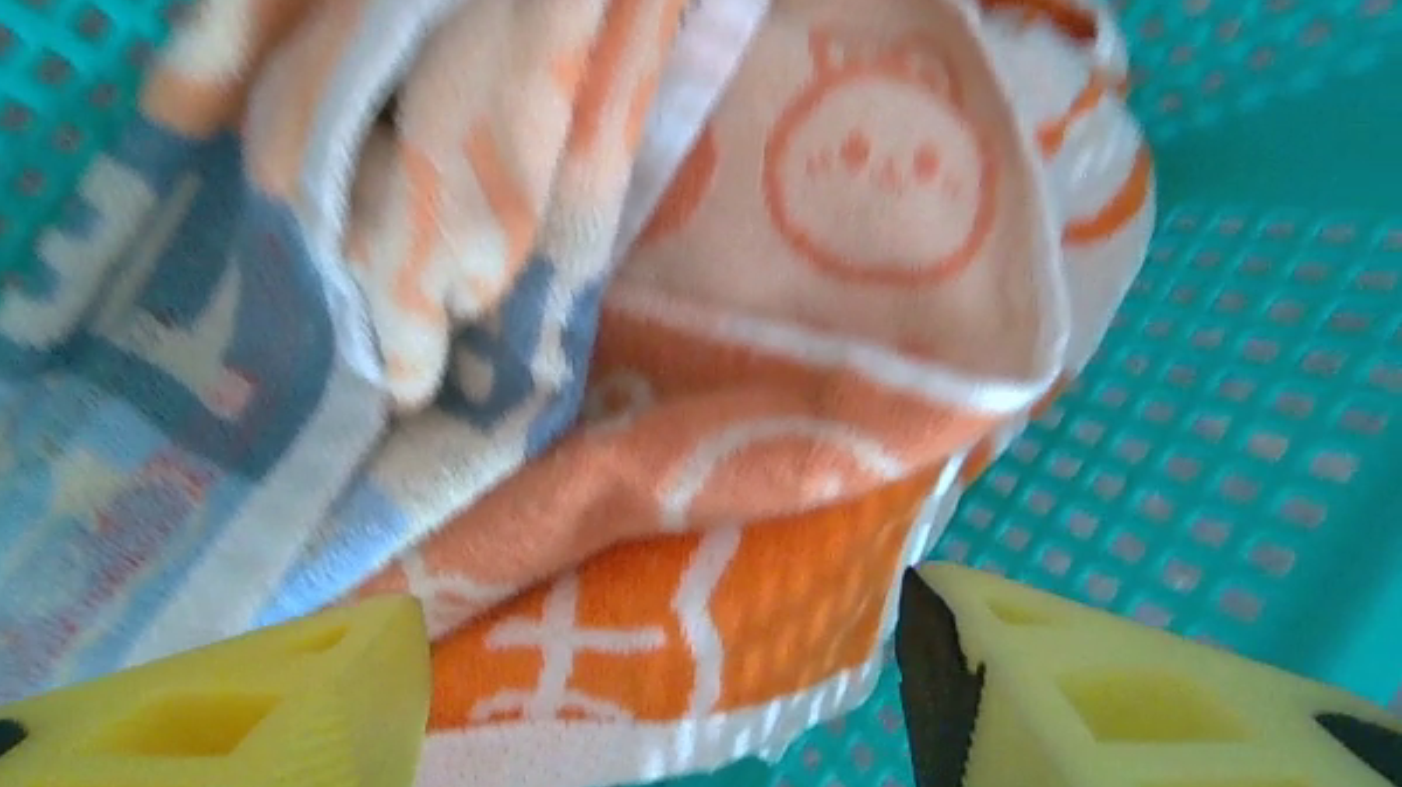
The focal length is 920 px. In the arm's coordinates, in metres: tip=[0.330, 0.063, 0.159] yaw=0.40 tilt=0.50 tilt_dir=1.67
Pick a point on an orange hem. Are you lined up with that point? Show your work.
Orange hem: at (683, 634)
Spot straight below the gripper: (594, 466)
Gap right in the image ≈ 0.018 m
Gap up in the image ≈ -0.036 m
Image right, in the arm's axes = (cos(yaw), sin(yaw)) = (cos(0.40), sin(0.40)) = (0.921, 0.389)
Image up, in the arm's axes = (-sin(yaw), cos(yaw)) = (-0.389, 0.921)
Move = gap right × image right + gap up × image up = 0.018 × (0.921, 0.389) + (-0.036) × (-0.389, 0.921) = (0.031, -0.026) m
Target = tip + move = (0.330, 0.063) + (0.031, -0.026) = (0.361, 0.037) m
Length of the move = √(0.031² + (-0.026)²) = 0.040 m
Lined up (within 0.02 m)? 0.040 ≥ 0.02, so no
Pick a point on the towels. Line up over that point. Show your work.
Towels: at (847, 178)
Spot straight below the gripper: (594, 466)
Gap right in the image ≈ 0.052 m
Gap up in the image ≈ 0.055 m
Image right, in the arm's axes = (cos(yaw), sin(yaw)) = (cos(0.40), sin(0.40)) = (0.921, 0.389)
Image up, in the arm's axes = (-sin(yaw), cos(yaw)) = (-0.389, 0.921)
Move = gap right × image right + gap up × image up = 0.052 × (0.921, 0.389) + 0.055 × (-0.389, 0.921) = (0.026, 0.071) m
Target = tip + move = (0.330, 0.063) + (0.026, 0.071) = (0.356, 0.134) m
Length of the move = √(0.026² + 0.071²) = 0.076 m
Lined up before moving (within 0.02 m)? 0.076 ≥ 0.02, so no
